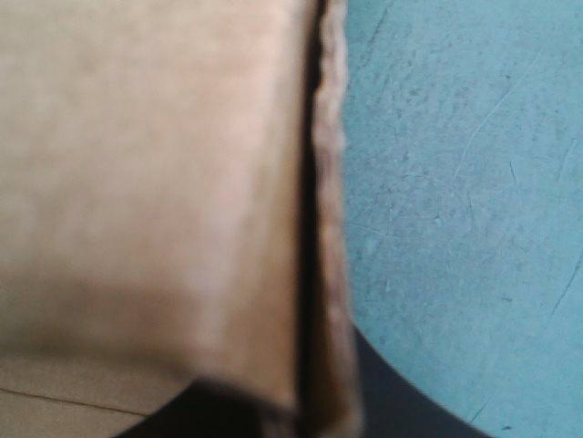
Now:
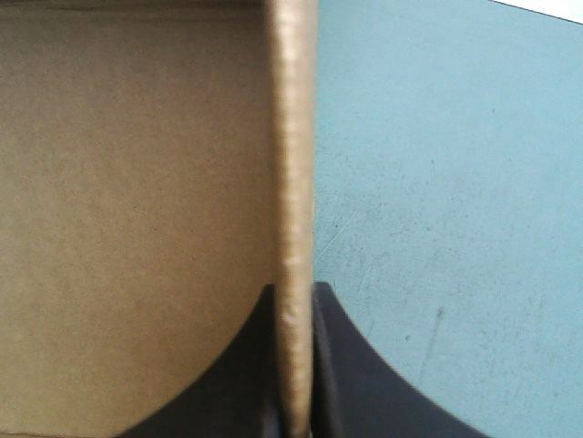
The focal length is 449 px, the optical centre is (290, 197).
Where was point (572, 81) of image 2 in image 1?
out of view
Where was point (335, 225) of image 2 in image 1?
[507, 77]
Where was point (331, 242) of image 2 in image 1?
[500, 103]
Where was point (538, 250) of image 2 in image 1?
out of view
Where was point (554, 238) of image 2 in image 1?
out of view
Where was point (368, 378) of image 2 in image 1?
on the gripper
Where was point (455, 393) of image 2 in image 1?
out of view
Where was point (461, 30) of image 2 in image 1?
out of view
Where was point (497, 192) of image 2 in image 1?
out of view
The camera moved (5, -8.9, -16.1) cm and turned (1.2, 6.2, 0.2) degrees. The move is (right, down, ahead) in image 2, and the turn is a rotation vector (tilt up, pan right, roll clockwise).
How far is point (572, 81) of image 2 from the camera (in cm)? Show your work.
Same point in image 1: out of view, so can't triangulate
Depth by eye: about 47.6 cm
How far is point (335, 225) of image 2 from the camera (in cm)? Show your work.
Same point in image 1: (507, 77)
Lens distortion: small
Without the rotation = (507, 77) rotated by (-1.2, -6.2, -0.2) degrees = (449, 91)
Disparity in y = 91 - 225 = -134 px
Pixels from centre = 91 - 197 = -106 px
Depth = (focal length * move down - pixels from centre * move ahead) / disparity = (449 * (-8.9) - (-106) * (-16.1)) / (-134) = (-3996.1 - 1706.6) / (-134) = -5702.7 / (-134) = 42.6 cm
